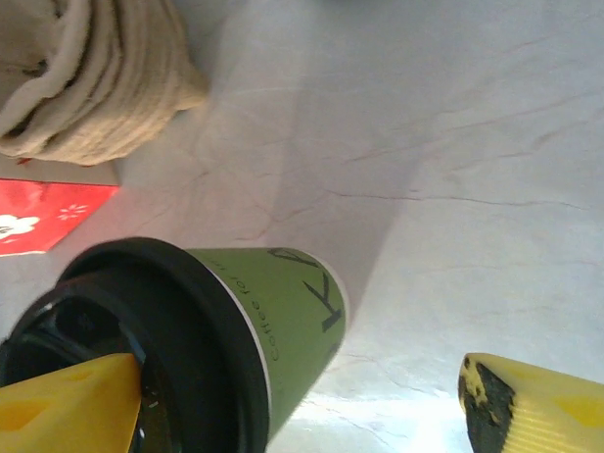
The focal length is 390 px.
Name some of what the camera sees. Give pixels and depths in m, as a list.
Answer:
- coffee (279, 316): 0.117 m

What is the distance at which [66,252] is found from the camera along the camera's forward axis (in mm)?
305

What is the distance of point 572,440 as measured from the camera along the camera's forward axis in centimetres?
5.8

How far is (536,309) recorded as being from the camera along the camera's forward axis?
15.9 cm

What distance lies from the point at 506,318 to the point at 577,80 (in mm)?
98

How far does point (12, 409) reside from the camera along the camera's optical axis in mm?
69

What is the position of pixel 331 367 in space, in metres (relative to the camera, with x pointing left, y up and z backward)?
(-0.015, -0.074, -0.203)

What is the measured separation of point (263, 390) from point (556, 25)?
171mm

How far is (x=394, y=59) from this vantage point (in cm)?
18.1

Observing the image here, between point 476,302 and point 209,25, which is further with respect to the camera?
point 209,25

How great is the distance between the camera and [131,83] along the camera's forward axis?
0.541 feet

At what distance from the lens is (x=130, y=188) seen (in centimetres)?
26.7

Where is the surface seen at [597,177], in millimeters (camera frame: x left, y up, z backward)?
(-113, 19, -148)

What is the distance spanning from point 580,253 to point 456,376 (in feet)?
0.240

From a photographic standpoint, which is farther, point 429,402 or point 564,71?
point 429,402

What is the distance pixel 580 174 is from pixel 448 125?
5.4 centimetres

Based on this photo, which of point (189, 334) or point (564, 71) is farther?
point (564, 71)

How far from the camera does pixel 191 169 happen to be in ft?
0.788
